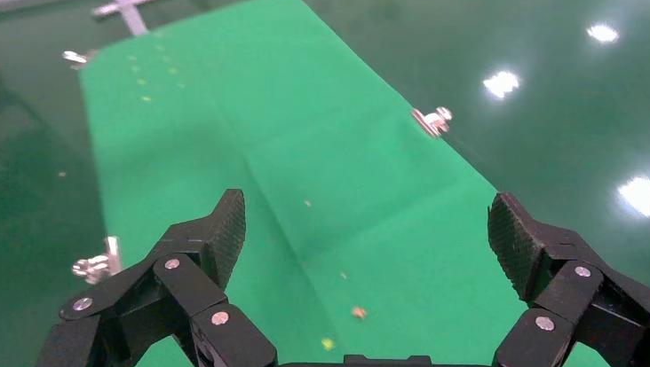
measured depth of point (465, 345) ... 19.0 in
Euclidean point (360, 326)–point (486, 277) ... 7.3 in
point (649, 223) distance to camera ... 20.3 in
depth of point (360, 326) ... 20.5 in
distance from camera to point (470, 298) ... 20.1 in
point (486, 277) depth from viewpoint ... 20.5 in
lens-to-point (471, 276) distance ... 20.7 in
